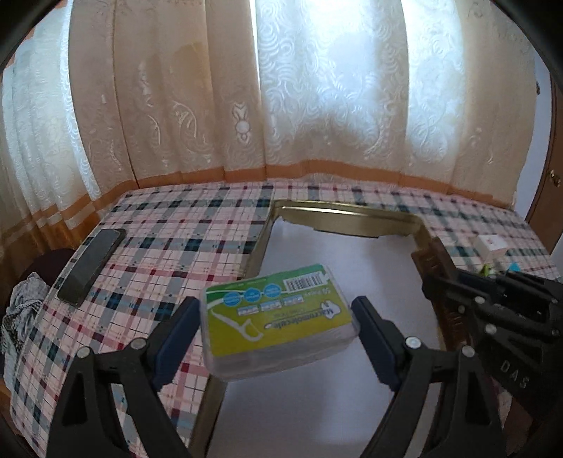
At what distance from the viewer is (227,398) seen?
0.134 meters

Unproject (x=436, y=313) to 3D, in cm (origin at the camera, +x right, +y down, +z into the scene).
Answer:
(17.3, 7.8, 17.4)

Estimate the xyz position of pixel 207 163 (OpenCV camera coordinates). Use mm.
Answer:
(-141, -160, 411)

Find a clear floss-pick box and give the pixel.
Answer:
[278, 317]

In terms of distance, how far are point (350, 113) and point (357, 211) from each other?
8.24 inches

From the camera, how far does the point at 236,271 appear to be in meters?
0.250

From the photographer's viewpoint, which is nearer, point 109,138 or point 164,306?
point 164,306

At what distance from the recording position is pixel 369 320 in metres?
0.088

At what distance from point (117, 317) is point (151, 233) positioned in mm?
158

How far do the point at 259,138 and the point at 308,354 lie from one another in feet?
1.204

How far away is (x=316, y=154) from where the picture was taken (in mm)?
405

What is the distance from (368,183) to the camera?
406 mm

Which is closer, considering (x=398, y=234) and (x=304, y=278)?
(x=304, y=278)

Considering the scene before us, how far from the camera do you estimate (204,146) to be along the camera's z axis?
0.385m

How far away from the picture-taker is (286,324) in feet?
0.324

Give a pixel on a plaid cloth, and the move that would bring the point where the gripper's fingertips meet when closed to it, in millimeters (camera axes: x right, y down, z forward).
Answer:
(169, 240), offset (-159, -36, 166)

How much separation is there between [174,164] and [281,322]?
1.418 ft

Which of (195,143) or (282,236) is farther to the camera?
(195,143)

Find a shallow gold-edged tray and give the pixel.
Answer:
(338, 211)

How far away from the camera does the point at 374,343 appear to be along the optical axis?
3.11 inches
